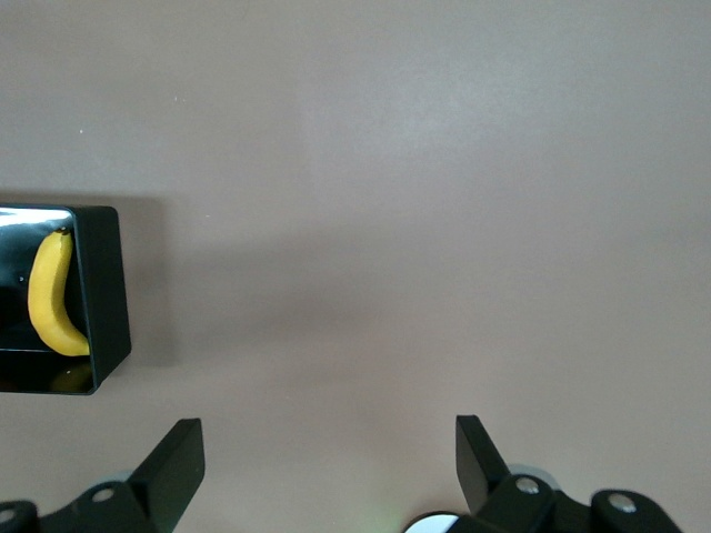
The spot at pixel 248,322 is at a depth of 62.2 cm.
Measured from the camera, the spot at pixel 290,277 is 60.3 cm away.
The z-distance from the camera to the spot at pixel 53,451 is 68.3 cm.
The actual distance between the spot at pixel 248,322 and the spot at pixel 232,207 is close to 16.7 cm.
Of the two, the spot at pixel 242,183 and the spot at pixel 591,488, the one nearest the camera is the spot at pixel 242,183.
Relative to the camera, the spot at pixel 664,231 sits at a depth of 57.0 cm.
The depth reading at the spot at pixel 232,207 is 58.4 cm.
